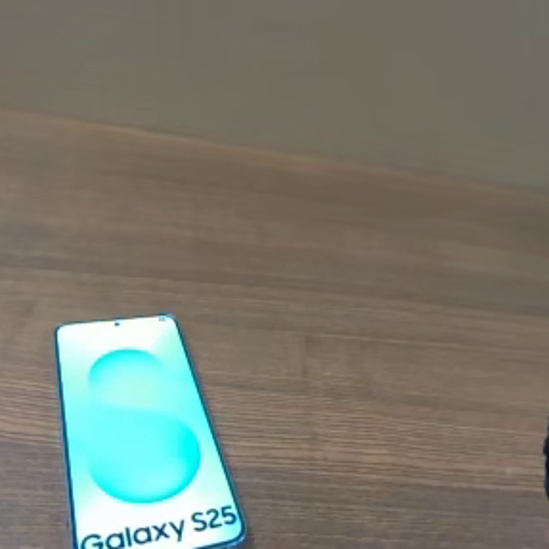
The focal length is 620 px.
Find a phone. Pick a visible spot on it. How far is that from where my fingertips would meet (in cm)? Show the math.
Where the fingertips would meet: at (264, 441), depth: about 9.5 cm
Phone: at (157, 513), depth: about 25.9 cm
Ahead = object depth - fingertip depth = 25.9 - 9.5 = 16.4 cm
Right of the fingertips: about -4.6 cm
Down from the fingertips: about 8.9 cm
Distance = sqrt(ahead^2 + right^2 + down^2) = sqrt(16.4^2 + (-4.6)^2 + 8.9^2) = 19.2 cm
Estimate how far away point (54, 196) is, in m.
0.482
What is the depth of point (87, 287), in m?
0.393
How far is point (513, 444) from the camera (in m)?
0.341
